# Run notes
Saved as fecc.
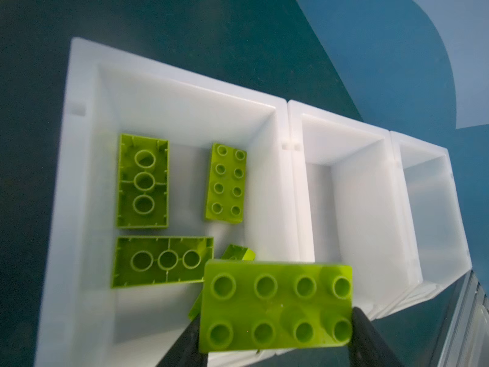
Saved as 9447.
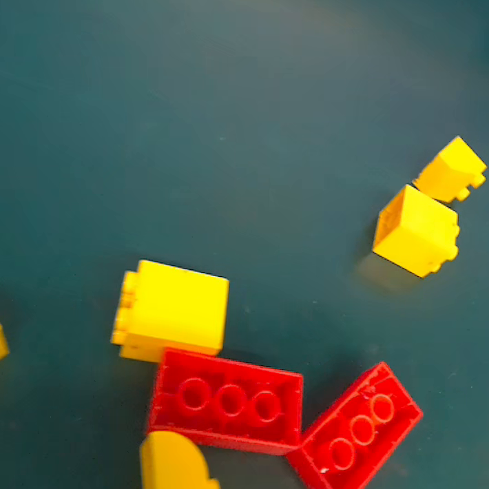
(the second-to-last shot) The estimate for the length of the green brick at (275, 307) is 62 mm.
